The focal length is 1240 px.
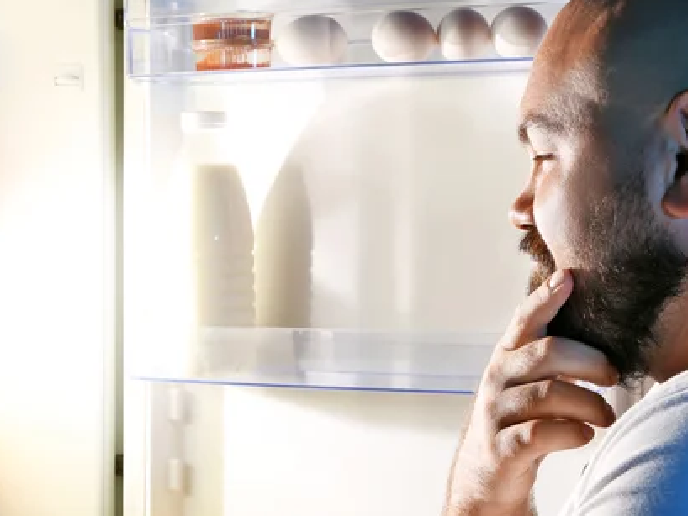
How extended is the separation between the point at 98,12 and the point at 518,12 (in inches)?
22.3

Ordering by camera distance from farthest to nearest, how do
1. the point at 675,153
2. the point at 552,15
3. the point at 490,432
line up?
the point at 552,15 > the point at 490,432 > the point at 675,153

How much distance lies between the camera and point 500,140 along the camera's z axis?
1.47m

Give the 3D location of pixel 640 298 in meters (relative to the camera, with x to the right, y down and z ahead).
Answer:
(0.18, 0.02, 0.75)

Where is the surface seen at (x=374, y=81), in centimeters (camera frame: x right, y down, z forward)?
(4, -21, 150)

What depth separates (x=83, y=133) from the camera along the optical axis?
164cm

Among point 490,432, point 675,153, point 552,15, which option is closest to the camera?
point 675,153

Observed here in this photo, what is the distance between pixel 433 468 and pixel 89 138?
2.02ft

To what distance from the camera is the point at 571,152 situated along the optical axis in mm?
764

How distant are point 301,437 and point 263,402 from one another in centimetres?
7

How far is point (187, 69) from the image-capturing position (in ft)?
4.99

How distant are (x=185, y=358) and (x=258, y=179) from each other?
0.24 meters

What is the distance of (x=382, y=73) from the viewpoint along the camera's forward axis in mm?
1484

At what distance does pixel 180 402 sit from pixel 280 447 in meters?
0.14

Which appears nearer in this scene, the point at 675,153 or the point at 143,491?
the point at 675,153

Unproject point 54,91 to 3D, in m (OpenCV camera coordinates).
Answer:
(-0.38, -0.22, 1.64)

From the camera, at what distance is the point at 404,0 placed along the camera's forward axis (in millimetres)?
1477

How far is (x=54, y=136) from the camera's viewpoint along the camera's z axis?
5.42 feet

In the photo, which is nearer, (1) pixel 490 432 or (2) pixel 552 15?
(1) pixel 490 432

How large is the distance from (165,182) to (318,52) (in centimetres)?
26

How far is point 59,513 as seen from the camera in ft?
5.41

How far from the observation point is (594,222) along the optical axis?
76 centimetres

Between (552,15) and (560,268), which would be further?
(552,15)
